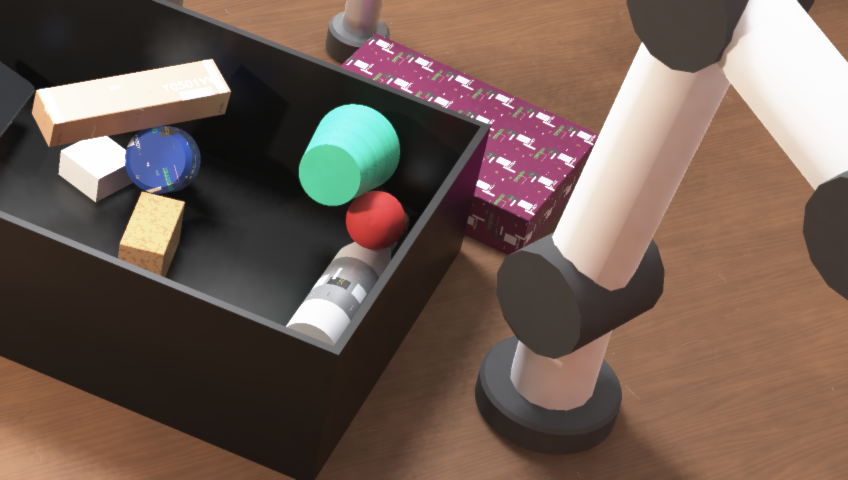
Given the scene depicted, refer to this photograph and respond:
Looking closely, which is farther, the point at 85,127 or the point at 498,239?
the point at 498,239

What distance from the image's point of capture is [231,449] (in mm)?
2255

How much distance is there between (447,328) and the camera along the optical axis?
8.023 feet

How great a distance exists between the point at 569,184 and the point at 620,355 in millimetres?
239

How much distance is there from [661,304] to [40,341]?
67.1 cm

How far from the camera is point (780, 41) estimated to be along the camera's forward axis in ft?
6.350

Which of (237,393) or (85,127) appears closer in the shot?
(237,393)

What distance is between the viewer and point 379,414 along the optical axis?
233.2cm

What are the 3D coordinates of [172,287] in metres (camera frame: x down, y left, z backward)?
(0.043, 0.228, -2.164)

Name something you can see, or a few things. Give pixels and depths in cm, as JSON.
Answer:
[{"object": "box", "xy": [152, 233], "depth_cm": 238.7}, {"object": "block", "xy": [95, 167], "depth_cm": 248.7}]

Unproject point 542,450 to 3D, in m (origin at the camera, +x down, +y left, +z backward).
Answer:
(0.205, -0.115, -2.323)

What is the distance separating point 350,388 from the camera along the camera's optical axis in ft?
7.373

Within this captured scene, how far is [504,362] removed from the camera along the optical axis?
2369 millimetres

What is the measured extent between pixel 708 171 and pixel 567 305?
56.8cm

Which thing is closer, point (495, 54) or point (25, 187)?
point (25, 187)

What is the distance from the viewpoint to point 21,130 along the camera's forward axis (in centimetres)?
256.2

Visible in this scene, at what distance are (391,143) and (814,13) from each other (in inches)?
32.40

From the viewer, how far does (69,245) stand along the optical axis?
218.3cm
